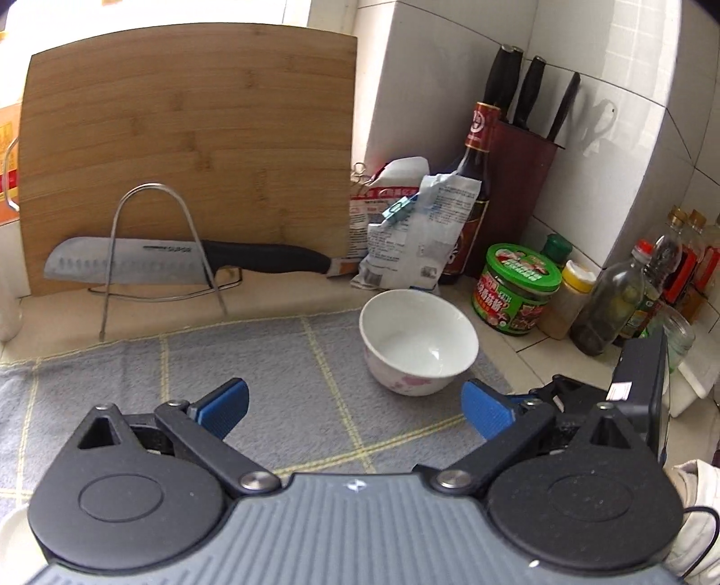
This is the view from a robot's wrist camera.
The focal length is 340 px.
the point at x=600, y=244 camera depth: 36.8 cm.
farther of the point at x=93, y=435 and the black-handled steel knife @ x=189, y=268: The black-handled steel knife @ x=189, y=268.
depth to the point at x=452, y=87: 38.3 cm.
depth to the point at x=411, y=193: 41.2 cm.
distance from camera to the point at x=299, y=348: 31.9 cm.
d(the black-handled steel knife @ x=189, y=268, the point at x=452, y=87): 40.5 cm.
